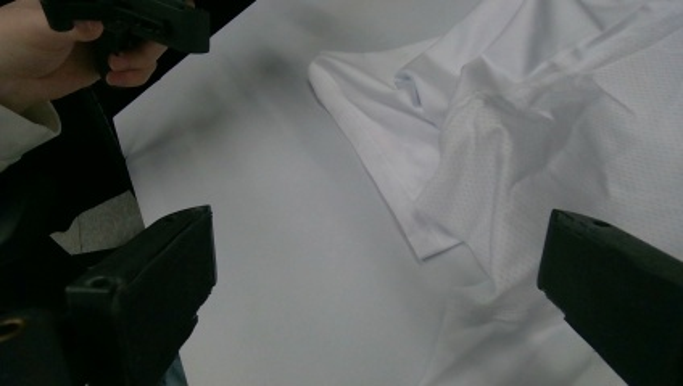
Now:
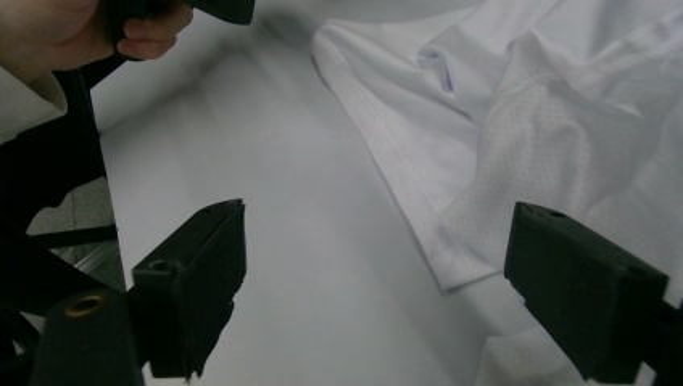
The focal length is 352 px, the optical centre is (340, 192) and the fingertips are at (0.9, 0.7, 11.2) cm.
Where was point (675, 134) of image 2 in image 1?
[583, 131]
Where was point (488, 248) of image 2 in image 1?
[451, 224]
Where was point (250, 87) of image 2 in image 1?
[257, 109]
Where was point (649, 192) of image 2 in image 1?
[559, 173]
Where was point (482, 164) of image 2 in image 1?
[441, 159]
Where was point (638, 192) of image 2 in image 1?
[550, 173]
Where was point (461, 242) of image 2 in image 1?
[432, 221]
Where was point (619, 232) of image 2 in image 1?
[534, 201]
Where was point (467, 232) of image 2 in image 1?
[435, 213]
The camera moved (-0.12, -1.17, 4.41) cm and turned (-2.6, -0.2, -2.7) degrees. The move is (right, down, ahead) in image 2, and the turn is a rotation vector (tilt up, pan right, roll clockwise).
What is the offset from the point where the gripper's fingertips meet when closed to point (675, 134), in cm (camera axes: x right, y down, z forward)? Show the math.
Match in image 1: (583, 131)
Lens distortion: small
Corrected for the turn = (583, 131) rotated by (2.6, 0.2, 2.7) degrees = (590, 126)
Parallax in x = 590 - 675 = -85 px
Pixels from centre = 590 - 340 = 250 px
Depth = (focal length · move right - pixels from centre · move ahead) / parallax = (352 · (-0.12) - 250 · 4.41) / (-85) = (-42.24 - 1102.5) / (-85) = -1144.74 / (-85) = 13.5 cm
Right of the camera ≈ 13.0 cm
Down from the camera ≈ -2.3 cm
From the fingertips = (right, down, depth) - fingertips = (13.0, -2.3, 13.5) - (0.9, 0.7, 11.2) = (12.1, -3.0, 2.3) cm
Would closing now pinch that exact spot? no
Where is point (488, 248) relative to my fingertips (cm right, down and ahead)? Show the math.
Match in image 1: (451, 224)
Lens distortion: small
Corrected for the turn = (451, 224) rotated by (2.6, 0.2, 2.7) degrees = (451, 213)
Parallax in x = 451 - 488 = -37 px
Pixels from centre = 451 - 340 = 111 px
Depth = (focal length · move right - pixels from centre · move ahead) / parallax = (352 · (-0.12) - 111 · 4.41) / (-37) = (-42.24 - 489.51) / (-37) = -531.75 / (-37) = 14.4 cm
Right of the camera = (x - centre x) · depth / focal length = (488 - 340) · 14.4 / 352 = 6.1 cm
Down from the camera = (y - centre y) · depth / focal length = (248 - 192) · 14.4 / 352 = 2.3 cm
From the fingertips = (right, down, depth) - fingertips = (6.1, 2.3, 14.4) - (0.9, 0.7, 11.2) = (5.2, 1.6, 3.2) cm
Would closing now pinch that exact spot? no
